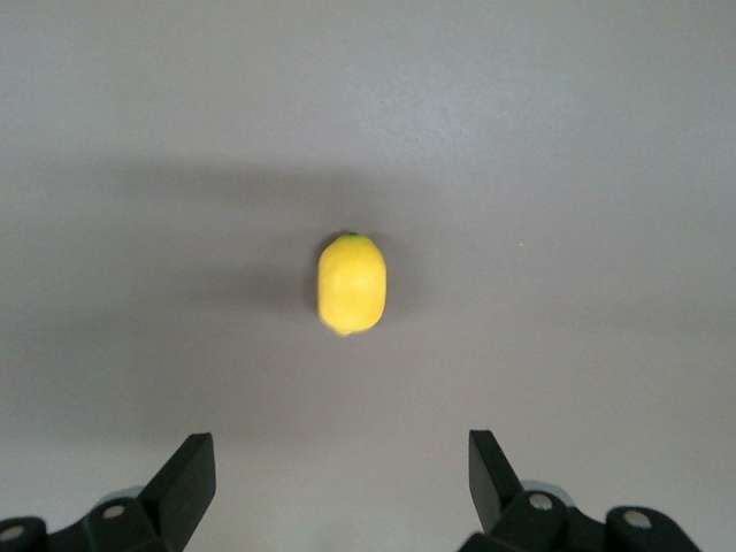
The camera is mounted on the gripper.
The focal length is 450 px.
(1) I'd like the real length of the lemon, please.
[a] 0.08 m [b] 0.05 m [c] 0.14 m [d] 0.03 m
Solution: [a]
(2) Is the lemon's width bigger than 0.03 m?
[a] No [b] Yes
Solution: [b]
